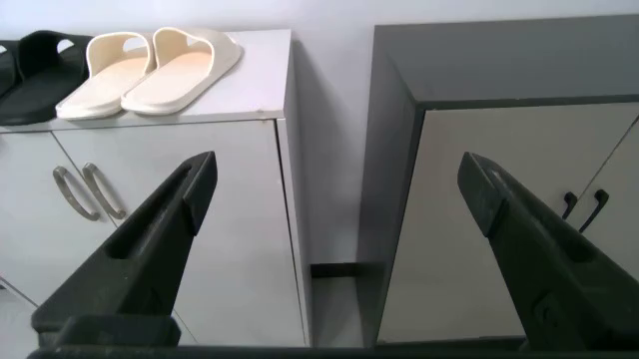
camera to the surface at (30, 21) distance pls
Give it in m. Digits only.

0.522

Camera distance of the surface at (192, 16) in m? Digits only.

0.547

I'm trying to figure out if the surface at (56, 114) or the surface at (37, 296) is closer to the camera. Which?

surface at (56, 114)

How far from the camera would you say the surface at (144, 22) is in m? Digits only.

0.544

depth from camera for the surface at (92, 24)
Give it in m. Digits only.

0.538

